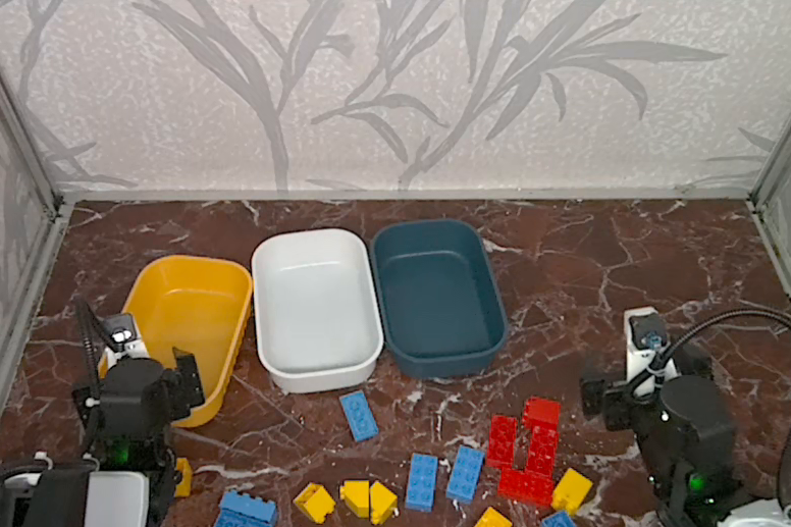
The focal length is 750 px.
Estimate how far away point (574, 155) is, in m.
1.225
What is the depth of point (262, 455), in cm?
94.5
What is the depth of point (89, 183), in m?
1.253
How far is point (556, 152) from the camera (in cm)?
122.1
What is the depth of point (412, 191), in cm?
126.9
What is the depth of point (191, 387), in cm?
88.9
